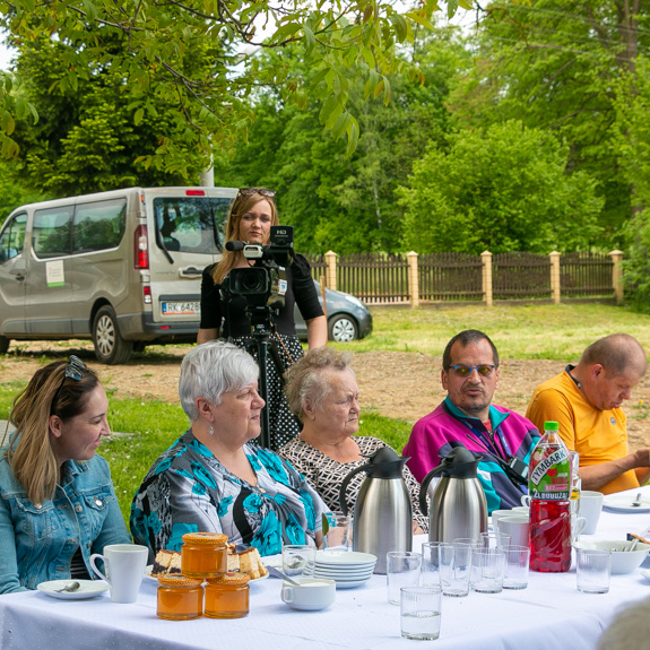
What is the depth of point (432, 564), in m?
2.402
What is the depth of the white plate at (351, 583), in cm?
246.7
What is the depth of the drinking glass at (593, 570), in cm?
239.3
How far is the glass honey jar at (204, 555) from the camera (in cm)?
227.0
